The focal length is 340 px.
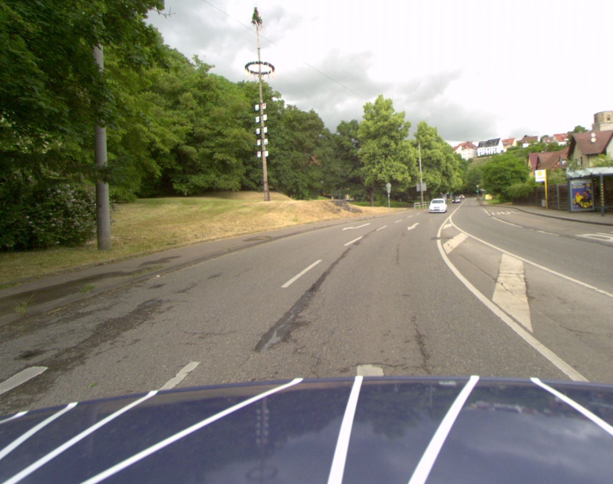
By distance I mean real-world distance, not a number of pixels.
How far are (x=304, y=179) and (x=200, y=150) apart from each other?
25153 mm

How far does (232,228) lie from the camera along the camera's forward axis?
59.3ft

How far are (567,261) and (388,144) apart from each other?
3974cm

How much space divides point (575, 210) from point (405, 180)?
2336 cm

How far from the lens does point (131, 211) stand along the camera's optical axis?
21974mm

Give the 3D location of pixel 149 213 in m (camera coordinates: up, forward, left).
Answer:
(1.78, 21.74, 8.94)

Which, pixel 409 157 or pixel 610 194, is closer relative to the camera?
pixel 610 194

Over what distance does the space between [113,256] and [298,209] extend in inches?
649

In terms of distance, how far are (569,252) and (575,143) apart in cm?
5168

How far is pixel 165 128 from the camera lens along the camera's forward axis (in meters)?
25.6

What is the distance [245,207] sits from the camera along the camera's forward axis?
28051mm

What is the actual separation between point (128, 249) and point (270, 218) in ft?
36.1

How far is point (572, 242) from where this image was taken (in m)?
10.8

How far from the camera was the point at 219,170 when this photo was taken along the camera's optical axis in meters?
40.8

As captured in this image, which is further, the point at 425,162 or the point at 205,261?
the point at 425,162

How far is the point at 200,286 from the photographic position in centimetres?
769

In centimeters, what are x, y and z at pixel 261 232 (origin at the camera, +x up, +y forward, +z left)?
(52, 1786, 211)

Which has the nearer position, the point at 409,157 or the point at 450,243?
the point at 450,243

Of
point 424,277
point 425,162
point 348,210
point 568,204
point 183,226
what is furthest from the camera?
point 425,162

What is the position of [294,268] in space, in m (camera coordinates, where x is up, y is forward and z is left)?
(-0.65, 9.04, 0.22)

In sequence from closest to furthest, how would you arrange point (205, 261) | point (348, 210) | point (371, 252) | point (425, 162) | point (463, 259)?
1. point (463, 259)
2. point (205, 261)
3. point (371, 252)
4. point (348, 210)
5. point (425, 162)

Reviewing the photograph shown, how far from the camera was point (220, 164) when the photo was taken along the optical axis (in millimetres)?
41333

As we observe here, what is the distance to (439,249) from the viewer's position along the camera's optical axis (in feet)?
34.6
